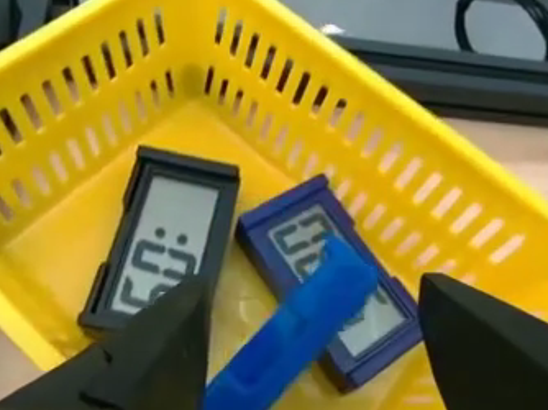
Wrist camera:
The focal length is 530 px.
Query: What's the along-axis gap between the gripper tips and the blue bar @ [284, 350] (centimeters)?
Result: Approx. 0.8 centimeters.
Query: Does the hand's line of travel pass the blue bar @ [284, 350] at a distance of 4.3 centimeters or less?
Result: Yep
